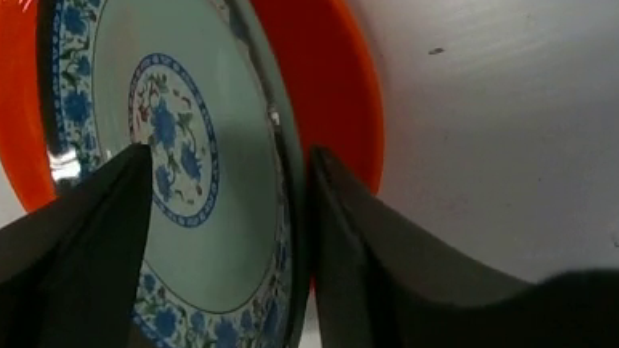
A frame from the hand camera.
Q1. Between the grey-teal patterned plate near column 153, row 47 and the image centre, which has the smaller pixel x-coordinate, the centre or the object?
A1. the object

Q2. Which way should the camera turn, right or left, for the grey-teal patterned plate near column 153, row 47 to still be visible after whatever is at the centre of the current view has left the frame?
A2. left

